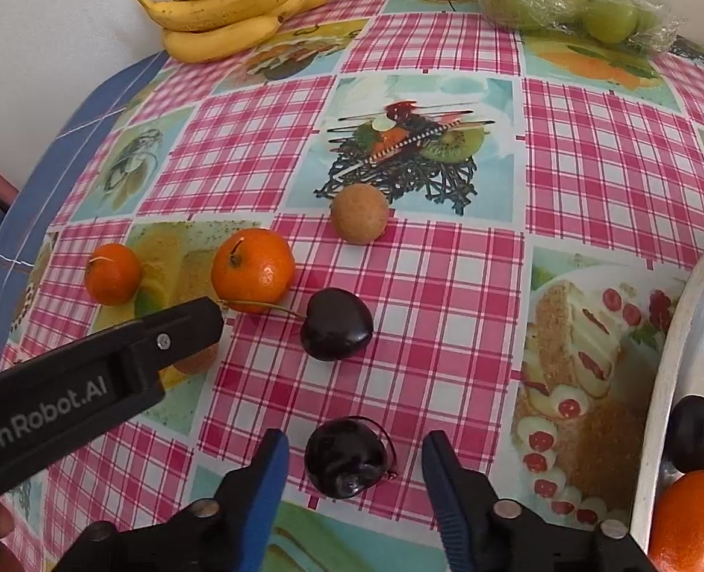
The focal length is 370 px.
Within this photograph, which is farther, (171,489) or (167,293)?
(167,293)

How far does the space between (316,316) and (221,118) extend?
8.17 inches

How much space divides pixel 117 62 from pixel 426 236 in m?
0.672

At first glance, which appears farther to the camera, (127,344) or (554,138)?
(554,138)

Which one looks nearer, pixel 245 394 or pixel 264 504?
pixel 264 504

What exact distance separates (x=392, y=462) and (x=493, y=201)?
122 mm

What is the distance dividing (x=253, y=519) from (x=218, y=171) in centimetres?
21.4

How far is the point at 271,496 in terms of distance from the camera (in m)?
0.082

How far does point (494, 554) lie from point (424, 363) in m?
0.084

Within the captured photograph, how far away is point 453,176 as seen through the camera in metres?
0.173

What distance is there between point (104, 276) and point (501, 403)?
0.210m

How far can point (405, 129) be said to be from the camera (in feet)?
0.642

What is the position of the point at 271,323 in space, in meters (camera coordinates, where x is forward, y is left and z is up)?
(0.164, 0.036, -0.017)

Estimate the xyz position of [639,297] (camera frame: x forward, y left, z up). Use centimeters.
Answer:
(12.2, -12.2, 0.0)

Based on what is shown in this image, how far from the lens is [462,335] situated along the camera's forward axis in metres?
0.138

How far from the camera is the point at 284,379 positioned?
0.491 ft

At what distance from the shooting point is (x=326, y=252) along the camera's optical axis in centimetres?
17.3

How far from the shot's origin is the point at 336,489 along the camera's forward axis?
108 mm

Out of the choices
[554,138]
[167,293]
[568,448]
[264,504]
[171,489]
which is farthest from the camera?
[167,293]

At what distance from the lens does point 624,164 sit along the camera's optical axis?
150mm

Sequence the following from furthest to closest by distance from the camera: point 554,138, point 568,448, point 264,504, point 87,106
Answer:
point 87,106, point 554,138, point 568,448, point 264,504

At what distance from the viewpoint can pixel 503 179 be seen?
0.165 m

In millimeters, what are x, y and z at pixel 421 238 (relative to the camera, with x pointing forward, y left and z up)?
(161, -30, 22)
